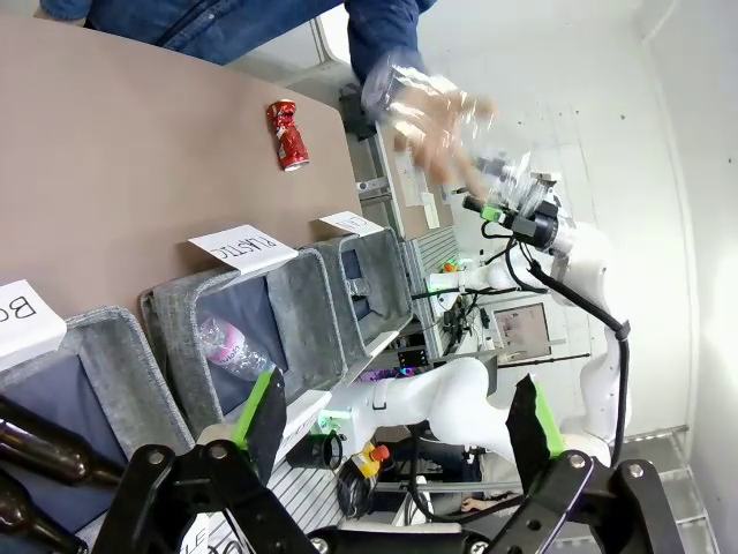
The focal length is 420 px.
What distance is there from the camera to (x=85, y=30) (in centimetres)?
34.9

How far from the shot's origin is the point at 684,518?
224.1 cm

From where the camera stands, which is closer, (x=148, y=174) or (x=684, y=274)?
(x=148, y=174)

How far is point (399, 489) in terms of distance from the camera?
3.695 feet

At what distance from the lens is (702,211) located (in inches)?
83.87

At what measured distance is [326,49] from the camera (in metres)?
1.089

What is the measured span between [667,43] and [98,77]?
307.7 centimetres

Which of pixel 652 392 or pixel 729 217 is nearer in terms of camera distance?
pixel 729 217

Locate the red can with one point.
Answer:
(286, 135)

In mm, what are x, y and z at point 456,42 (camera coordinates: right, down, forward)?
(566, -1847, 2578)

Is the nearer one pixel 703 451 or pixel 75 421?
pixel 75 421

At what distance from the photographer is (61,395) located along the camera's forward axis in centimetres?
31.6

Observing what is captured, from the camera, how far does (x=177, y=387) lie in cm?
42.1

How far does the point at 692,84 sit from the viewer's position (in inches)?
71.00

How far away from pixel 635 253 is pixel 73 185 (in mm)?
3119

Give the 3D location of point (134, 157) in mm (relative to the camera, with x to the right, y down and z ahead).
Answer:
(-300, -174, 433)

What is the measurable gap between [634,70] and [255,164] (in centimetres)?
290.1

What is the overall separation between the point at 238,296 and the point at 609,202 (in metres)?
2.772
